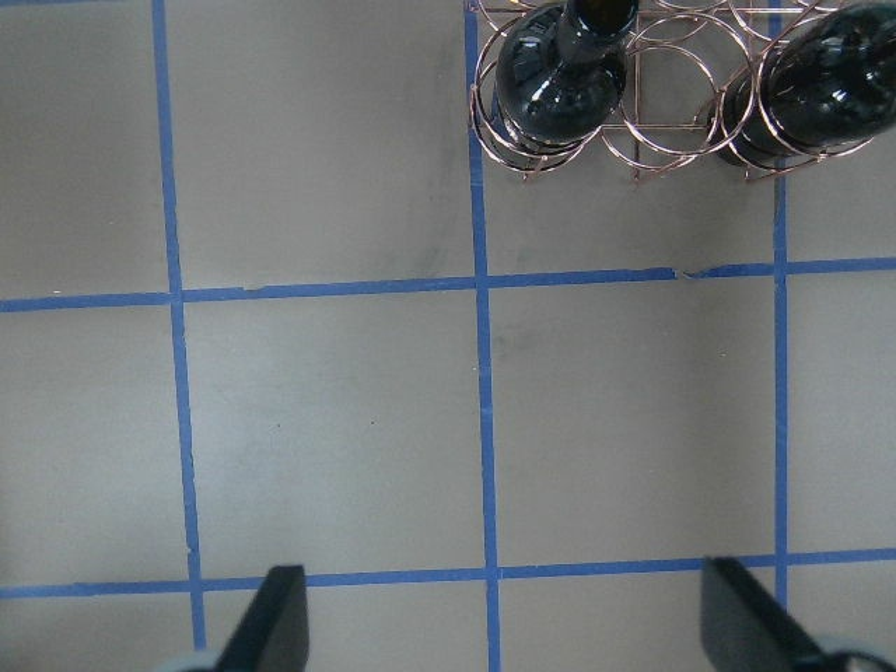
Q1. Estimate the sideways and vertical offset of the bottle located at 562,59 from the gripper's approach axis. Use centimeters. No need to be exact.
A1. 4 cm to the right, 18 cm up

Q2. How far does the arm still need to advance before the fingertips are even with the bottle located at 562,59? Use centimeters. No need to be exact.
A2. 17 cm

